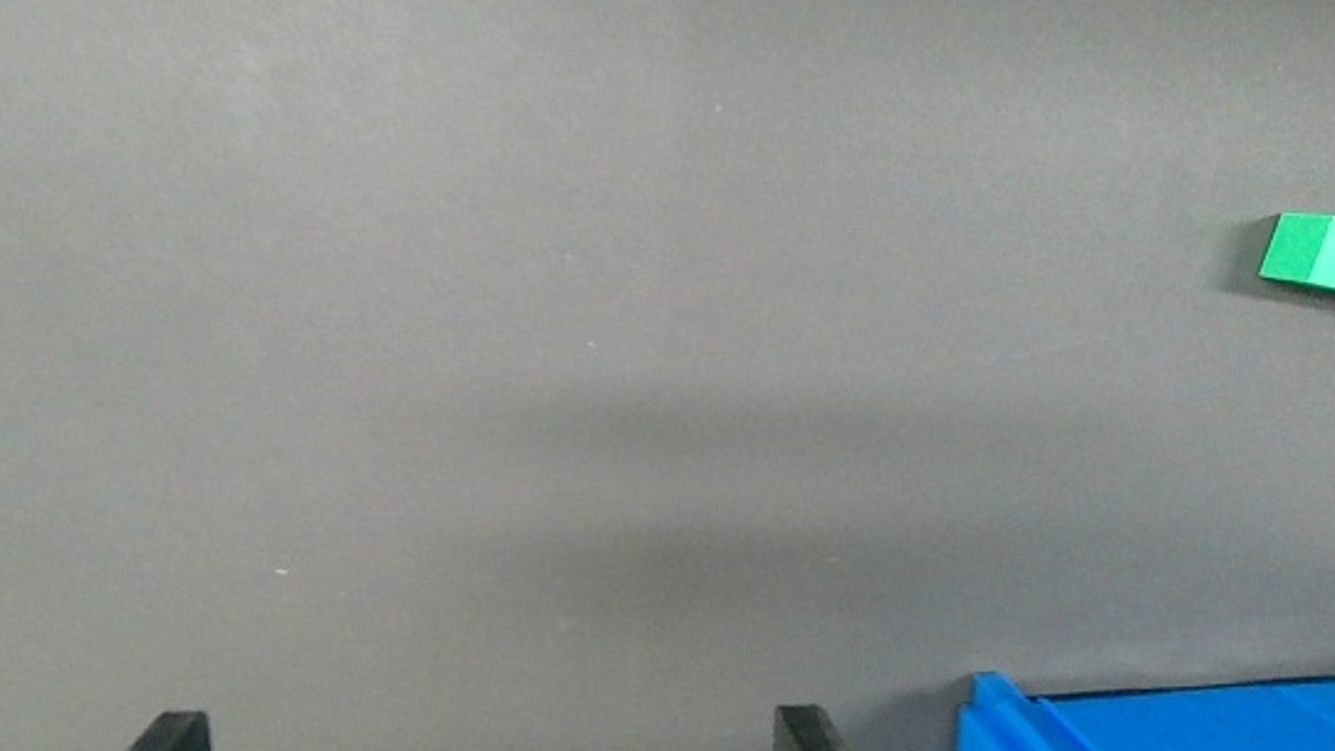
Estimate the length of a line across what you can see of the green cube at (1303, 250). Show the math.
Real size ≈ 3.6 cm
Edge pixels: (1300, 284), (1308, 215)
Size in the image = √((1308 − 1300)² + (284 − 215)²) = 69 px
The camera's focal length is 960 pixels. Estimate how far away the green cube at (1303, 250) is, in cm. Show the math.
Distance = focal length × real size ÷ size in the image = 960 × 3.6 ÷ 69 = 50.1 cm
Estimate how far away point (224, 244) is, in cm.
48.9
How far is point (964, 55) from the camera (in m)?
0.48
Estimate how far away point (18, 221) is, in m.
0.48
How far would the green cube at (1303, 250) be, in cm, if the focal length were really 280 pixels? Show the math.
Distance = focal length × real size ÷ size in the image = 280 × 3.6 ÷ 69 = 14.6 cm
